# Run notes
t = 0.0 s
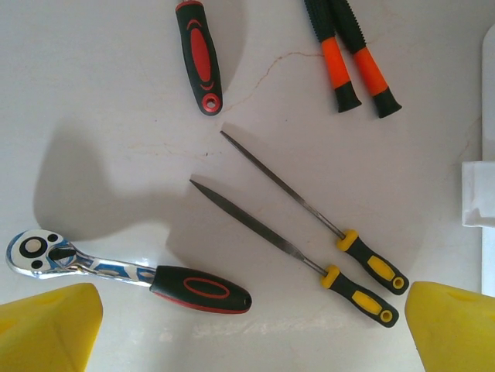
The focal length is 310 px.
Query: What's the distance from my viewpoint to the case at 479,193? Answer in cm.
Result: 23.1 cm
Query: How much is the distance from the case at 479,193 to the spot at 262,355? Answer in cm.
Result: 20.3 cm
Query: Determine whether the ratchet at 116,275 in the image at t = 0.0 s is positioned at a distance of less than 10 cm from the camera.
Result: No
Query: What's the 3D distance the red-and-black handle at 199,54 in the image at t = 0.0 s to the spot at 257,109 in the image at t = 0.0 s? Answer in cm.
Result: 5.0 cm
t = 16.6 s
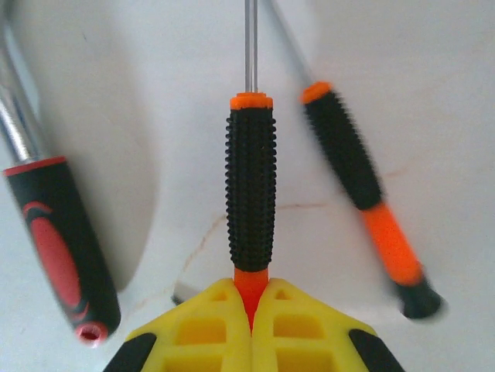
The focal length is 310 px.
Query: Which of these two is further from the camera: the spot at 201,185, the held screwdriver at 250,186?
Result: The spot at 201,185
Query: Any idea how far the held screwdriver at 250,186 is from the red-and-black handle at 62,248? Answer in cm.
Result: 6.5 cm
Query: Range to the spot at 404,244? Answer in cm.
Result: 10.8 cm
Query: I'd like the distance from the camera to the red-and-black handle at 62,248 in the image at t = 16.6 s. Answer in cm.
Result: 9.6 cm
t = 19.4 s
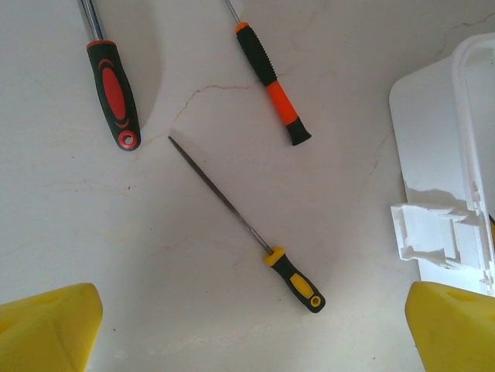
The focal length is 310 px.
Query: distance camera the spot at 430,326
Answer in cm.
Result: 8.2 cm
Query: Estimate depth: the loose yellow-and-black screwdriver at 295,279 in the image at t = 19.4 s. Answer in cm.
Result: 22.6 cm
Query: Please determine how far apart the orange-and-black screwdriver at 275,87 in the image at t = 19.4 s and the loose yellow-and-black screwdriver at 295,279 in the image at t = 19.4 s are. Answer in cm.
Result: 14.2 cm
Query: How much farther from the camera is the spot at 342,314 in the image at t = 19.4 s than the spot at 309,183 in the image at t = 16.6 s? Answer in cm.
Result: 14.1 cm
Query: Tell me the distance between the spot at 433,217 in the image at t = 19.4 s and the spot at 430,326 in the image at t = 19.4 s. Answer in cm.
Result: 17.3 cm
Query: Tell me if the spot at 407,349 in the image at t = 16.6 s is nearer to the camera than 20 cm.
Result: Yes
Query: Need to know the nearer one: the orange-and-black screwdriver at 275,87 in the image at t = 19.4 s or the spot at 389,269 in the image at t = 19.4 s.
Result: The orange-and-black screwdriver at 275,87 in the image at t = 19.4 s
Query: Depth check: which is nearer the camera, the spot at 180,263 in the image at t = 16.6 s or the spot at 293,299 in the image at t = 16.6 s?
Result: The spot at 293,299 in the image at t = 16.6 s
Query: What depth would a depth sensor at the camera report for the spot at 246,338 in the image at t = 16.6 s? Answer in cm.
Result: 6.1 cm
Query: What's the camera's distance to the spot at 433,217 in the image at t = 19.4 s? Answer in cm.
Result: 22.8 cm
